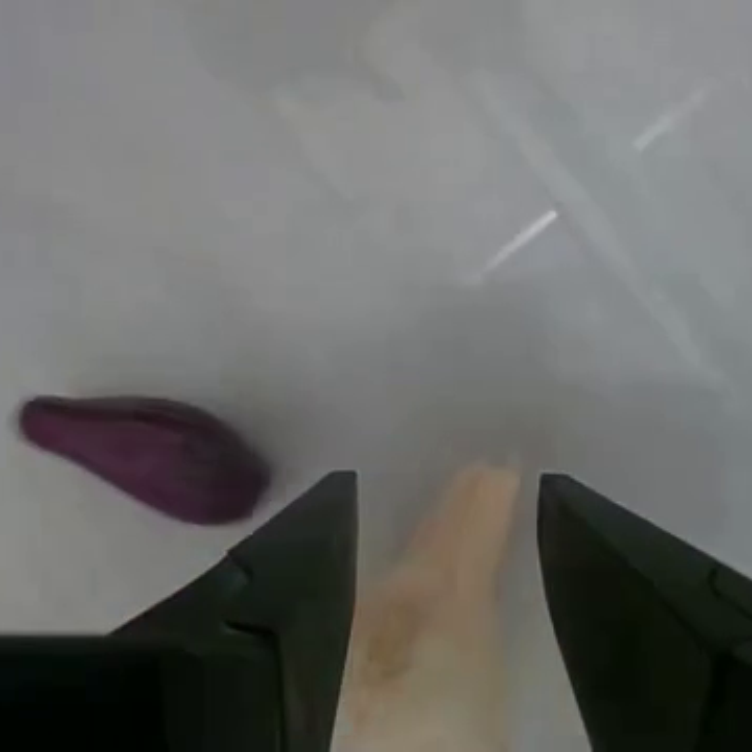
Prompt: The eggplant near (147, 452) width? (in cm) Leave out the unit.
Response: 2.2

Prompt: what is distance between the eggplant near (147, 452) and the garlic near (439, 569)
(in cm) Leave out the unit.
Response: 7.0

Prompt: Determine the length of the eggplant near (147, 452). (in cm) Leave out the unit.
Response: 5.1

